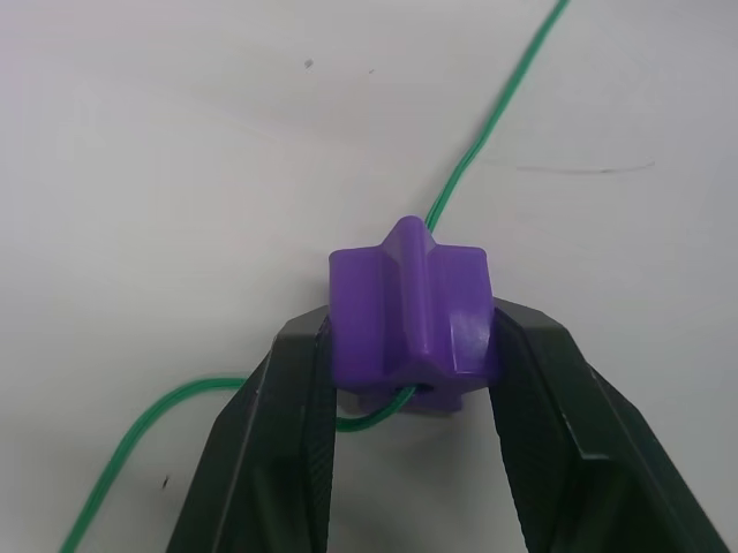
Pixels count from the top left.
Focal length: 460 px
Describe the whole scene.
Two dark gripper fingers hold a shiny purple piece with a hole in it. A green cord passes through the piece and runs off toward the top and the lower left. The pale surface beneath has a few dark specks and a faint scuff line.
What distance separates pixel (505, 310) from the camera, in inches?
3.3 inches
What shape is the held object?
Star-like, with a pointed ridge
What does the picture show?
A dark two-fingered gripper is grasping a purple piece threaded on a green cord above a pale surface.
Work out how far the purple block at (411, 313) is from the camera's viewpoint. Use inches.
3.0 inches
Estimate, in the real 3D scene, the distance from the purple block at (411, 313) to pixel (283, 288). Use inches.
1.7 inches
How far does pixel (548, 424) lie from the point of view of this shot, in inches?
2.5 inches
